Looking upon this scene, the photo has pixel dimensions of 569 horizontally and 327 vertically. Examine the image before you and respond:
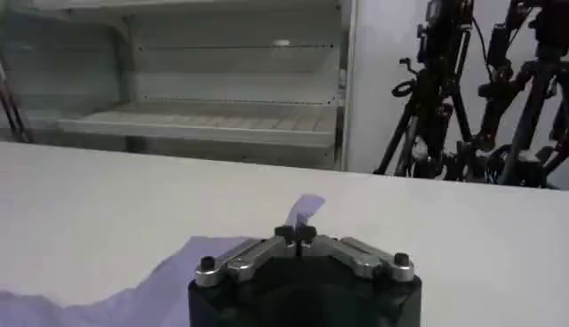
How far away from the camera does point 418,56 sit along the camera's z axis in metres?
0.831

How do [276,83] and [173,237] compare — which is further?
[276,83]

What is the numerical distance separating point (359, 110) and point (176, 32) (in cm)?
77.3

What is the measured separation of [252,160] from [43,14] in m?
0.824

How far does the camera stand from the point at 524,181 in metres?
0.850

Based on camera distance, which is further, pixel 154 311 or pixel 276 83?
pixel 276 83

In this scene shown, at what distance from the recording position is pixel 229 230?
0.880 ft

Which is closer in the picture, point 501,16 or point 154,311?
point 154,311

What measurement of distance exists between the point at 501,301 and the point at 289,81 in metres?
1.015

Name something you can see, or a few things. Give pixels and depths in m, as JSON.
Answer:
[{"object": "T-shirt", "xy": [170, 285], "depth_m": 0.205}]

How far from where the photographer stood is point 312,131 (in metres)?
0.816

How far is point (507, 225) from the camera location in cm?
27.2

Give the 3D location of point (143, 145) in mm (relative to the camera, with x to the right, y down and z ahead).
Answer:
(-653, -108, 1324)

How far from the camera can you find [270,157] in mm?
1212

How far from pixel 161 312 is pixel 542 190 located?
1.331ft

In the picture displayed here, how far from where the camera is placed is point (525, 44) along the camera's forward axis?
0.971 metres

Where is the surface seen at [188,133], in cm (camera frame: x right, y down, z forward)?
(-29.6, -10.5, 87.0)

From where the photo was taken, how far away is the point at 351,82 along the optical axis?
3.385ft
